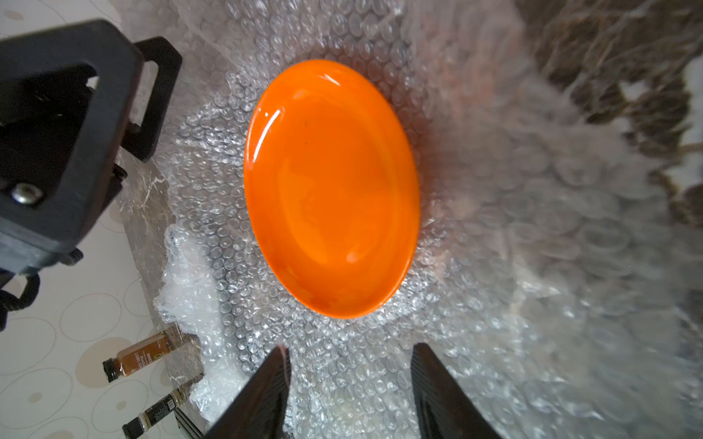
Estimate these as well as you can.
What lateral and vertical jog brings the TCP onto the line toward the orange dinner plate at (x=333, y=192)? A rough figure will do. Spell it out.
left: one centimetre, then up: three centimetres

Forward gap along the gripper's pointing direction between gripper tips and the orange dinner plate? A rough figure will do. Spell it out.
nine centimetres

